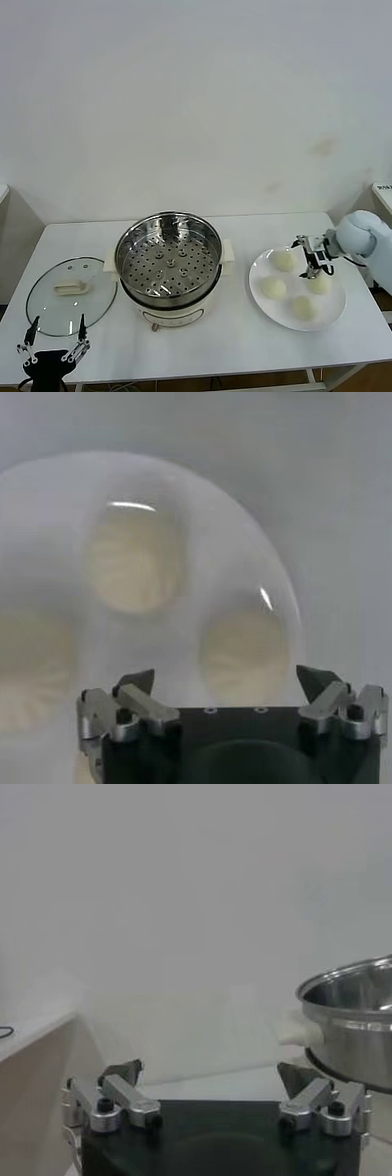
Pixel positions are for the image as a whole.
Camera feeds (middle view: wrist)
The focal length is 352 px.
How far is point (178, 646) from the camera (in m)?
0.306
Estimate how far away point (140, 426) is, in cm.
30.7
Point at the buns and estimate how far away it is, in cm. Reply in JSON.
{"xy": [135, 558], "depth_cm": 29.3}
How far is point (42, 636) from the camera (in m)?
0.260
